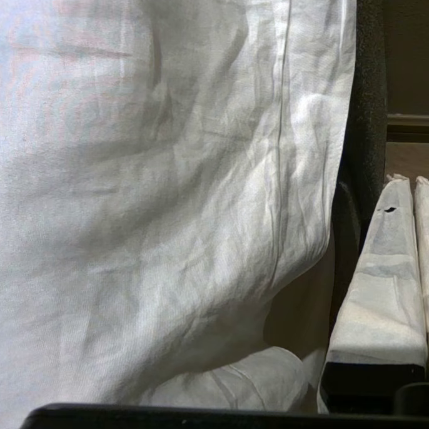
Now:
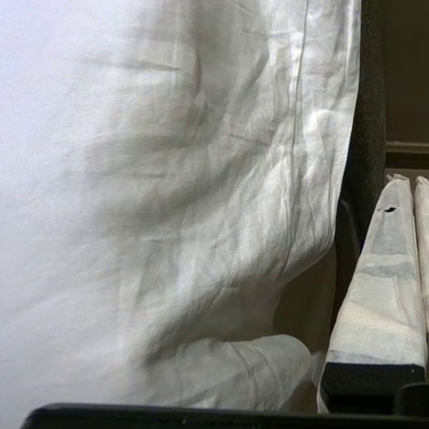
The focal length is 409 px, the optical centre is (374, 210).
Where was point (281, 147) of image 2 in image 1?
[265, 141]
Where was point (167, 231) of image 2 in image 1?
[124, 257]
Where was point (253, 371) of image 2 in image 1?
[237, 403]
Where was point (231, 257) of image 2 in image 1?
[205, 281]
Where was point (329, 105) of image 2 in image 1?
[321, 89]
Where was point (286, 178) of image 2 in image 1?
[272, 178]
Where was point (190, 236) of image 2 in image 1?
[153, 259]
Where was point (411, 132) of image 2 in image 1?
[414, 103]
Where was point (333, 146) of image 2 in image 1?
[326, 136]
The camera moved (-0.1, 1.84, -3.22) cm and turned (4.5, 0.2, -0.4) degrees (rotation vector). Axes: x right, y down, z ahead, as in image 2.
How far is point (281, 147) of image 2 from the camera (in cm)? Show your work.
In image 1: (265, 141)
Lens distortion: small
Corrected for the turn = (265, 141) rotated by (-4.5, -0.2, 0.4) degrees = (265, 173)
Parallax in y = 173 − 147 = 26 px
Pixels from centre = 173 − 210 = -37 px
Depth = (focal length × move down − pixels from centre × move ahead) / parallax = (409 × 1.84 − (-37) × (-3.22)) / 26 = (752.56 − 119.14) / 26 = 633.42 / 26 = 24.4 cm
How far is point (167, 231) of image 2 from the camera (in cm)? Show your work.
In image 1: (124, 257)
Lens distortion: small
Corrected for the turn = (124, 257) rotated by (-4.5, -0.2, 0.4) degrees = (119, 288)
Parallax in y = 288 − 231 = 57 px
Pixels from centre = 288 − 210 = 78 px
Depth = (focal length × move down − pixels from centre × move ahead) / parallax = (409 × 1.84 − 78 × (-3.22)) / 57 = (752.56 − (-251.16)) / 57 = 1003.72 / 57 = 17.6 cm
